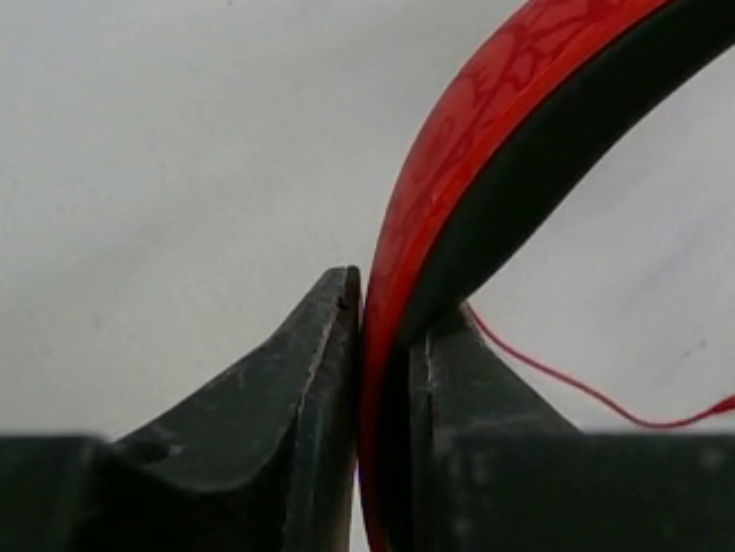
### How far off is the spot at (573,5) from whoever took this picture, in cm?
10.2 centimeters

### i need the depth for the spot at (303,481)
(Unit: cm)
7.6 centimeters

### Along the viewing direction, how far away is the spot at (325,188), in cm?
49.9 centimeters

